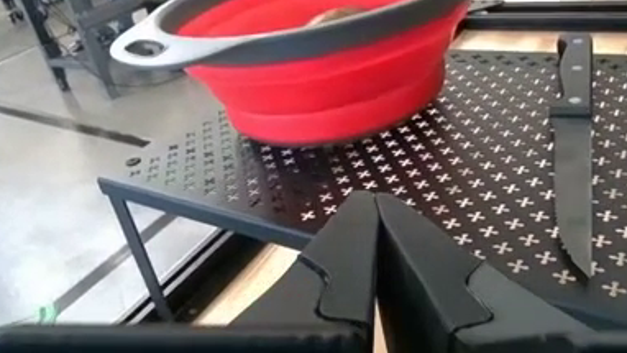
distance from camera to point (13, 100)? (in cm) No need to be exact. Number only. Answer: 379
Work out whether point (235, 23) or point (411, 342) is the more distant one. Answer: point (235, 23)
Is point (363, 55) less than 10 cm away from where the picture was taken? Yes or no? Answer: No.
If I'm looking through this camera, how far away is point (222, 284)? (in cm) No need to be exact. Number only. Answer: 44
